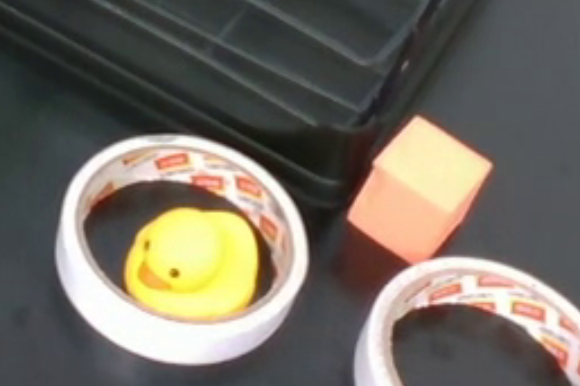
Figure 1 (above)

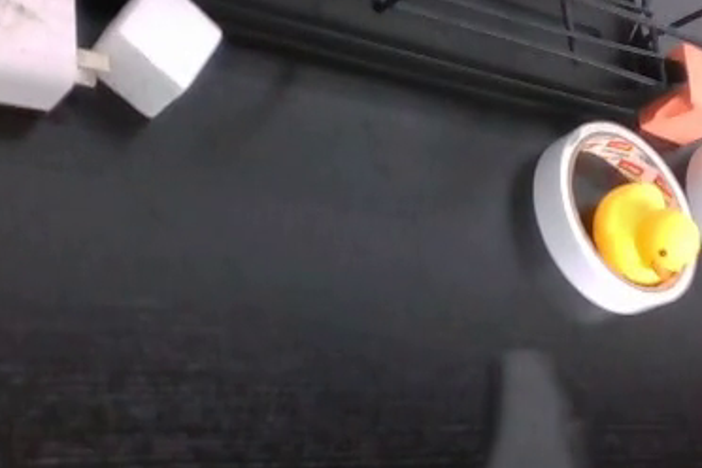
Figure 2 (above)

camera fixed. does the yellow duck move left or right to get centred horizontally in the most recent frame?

left

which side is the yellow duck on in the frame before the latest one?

left

